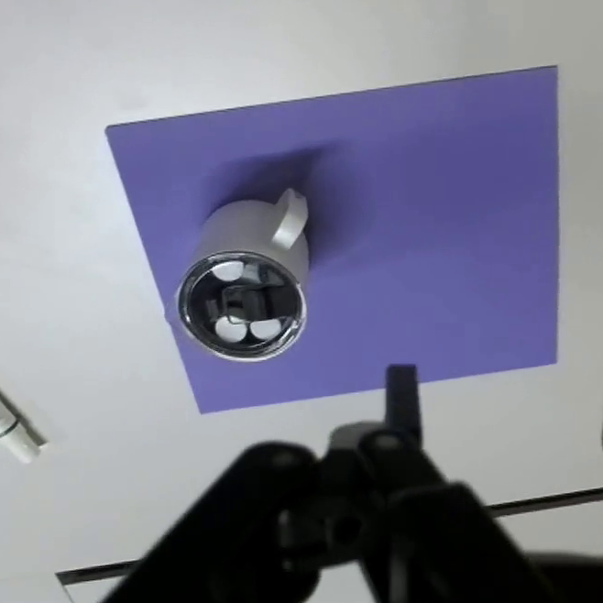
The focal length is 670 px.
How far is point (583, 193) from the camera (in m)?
0.532
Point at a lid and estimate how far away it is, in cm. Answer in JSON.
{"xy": [242, 303], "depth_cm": 45.2}
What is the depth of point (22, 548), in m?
0.674
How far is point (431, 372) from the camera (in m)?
0.607
